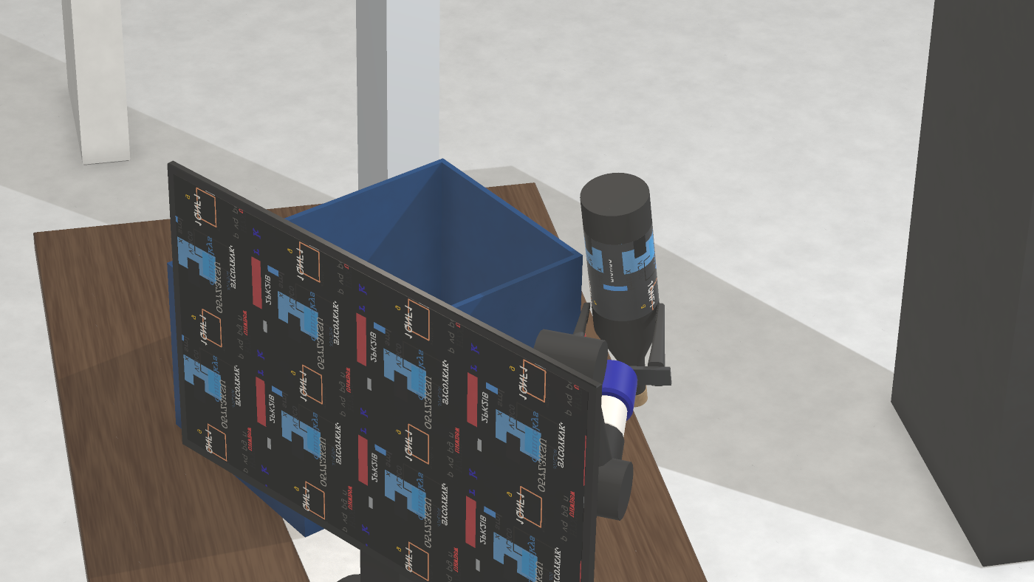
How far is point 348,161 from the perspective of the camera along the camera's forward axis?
18.204 ft

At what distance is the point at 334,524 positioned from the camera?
9.797 feet

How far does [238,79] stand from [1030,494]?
6.549 feet

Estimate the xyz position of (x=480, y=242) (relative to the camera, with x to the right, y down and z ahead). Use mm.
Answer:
(-43, -56, 3434)

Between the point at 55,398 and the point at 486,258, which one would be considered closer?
the point at 486,258

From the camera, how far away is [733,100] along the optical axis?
227.06 inches

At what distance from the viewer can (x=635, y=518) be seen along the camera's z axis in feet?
10.65

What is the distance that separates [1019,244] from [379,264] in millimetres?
1202

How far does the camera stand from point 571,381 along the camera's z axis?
2640mm

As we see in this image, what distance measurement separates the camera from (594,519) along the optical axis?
8.879 ft

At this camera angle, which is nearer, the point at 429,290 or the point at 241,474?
the point at 241,474

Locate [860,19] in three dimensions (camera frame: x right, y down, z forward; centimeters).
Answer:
(70.5, -55.7, 605.7)

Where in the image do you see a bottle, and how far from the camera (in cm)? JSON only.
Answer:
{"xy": [621, 266], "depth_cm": 322.3}

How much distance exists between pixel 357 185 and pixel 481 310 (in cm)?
228.4

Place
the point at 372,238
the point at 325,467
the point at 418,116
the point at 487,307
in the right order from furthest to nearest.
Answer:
1. the point at 418,116
2. the point at 372,238
3. the point at 487,307
4. the point at 325,467

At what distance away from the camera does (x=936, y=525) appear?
4.66m

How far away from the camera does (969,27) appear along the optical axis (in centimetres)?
437.3

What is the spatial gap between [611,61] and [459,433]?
10.407 feet
